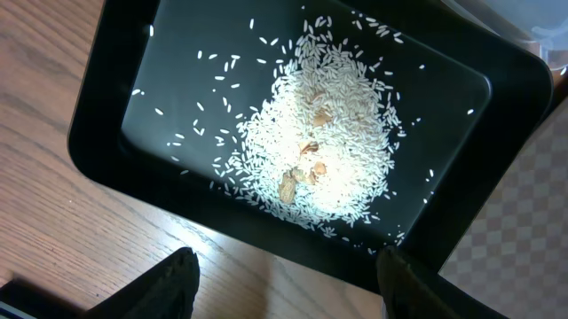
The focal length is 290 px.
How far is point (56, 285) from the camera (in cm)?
26.3
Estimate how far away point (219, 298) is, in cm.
26.6
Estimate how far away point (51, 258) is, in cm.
25.6
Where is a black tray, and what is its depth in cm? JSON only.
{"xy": [106, 133], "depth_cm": 21.3}
